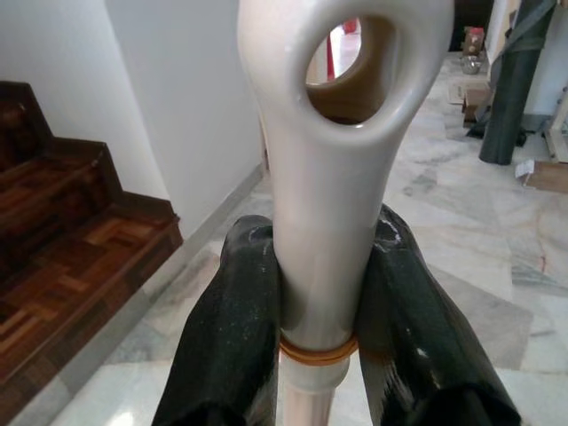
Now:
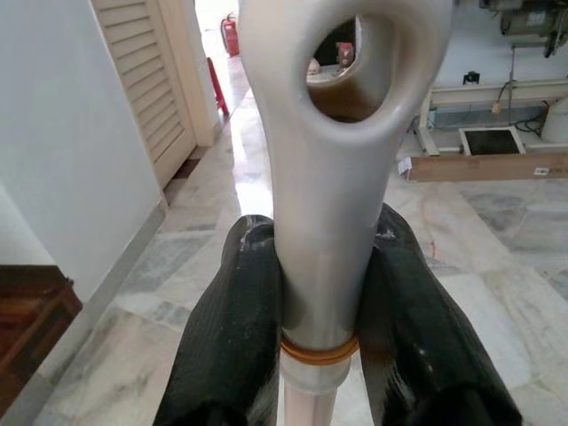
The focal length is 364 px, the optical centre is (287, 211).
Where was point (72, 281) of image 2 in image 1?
[179, 218]
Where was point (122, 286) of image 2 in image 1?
[216, 233]
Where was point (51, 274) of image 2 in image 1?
[164, 208]
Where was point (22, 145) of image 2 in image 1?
[162, 87]
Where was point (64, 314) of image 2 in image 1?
[168, 245]
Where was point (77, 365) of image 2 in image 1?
[171, 292]
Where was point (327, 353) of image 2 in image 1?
on the gripper
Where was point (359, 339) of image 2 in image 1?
on the gripper
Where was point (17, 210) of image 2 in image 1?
[148, 145]
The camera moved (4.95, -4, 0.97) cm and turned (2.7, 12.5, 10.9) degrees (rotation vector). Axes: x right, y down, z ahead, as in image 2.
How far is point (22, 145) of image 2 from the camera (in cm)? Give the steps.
Same point in image 1: (162, 87)
Lens distortion: small
Corrected for the turn = (162, 87) rotated by (-2.7, -12.5, -10.9) degrees = (45, 129)
Parallax in x = 45 - 22 = 23 px
Pixels from centre = 45 - 287 = -242 px
Depth = (focal length * move right - pixels from centre * move ahead) / parallax = (364 * 4.95 - (-242) * 0.97) / 23 = (1801.8 - (-234.74)) / 23 = 2036.54 / 23 = 88.5 cm
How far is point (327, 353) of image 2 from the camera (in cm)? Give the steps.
Same point in image 1: it moves with the camera, so can't triangulate
Depth ≈ 9.0 cm
